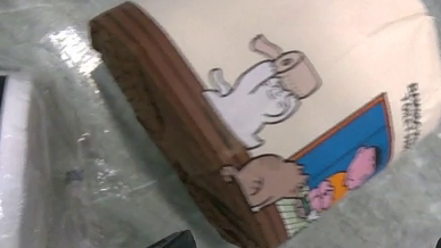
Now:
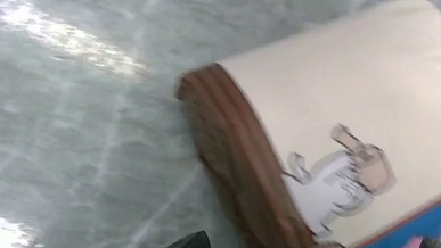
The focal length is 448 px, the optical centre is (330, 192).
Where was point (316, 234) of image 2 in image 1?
moved
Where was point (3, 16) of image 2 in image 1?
hidden
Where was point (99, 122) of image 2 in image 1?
out of view
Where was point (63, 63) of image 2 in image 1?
hidden
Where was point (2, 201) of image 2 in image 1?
out of view
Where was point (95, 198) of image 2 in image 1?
out of view
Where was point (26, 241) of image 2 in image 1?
out of view
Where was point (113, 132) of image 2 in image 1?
out of view
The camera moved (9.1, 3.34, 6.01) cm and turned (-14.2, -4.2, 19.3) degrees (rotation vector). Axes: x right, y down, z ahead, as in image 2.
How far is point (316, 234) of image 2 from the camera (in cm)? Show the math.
In image 1: it moved, so can't triangulate
Depth ≈ 15.3 cm
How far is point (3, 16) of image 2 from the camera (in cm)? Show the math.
In image 1: hidden, so can't triangulate
Depth ≈ 19.0 cm
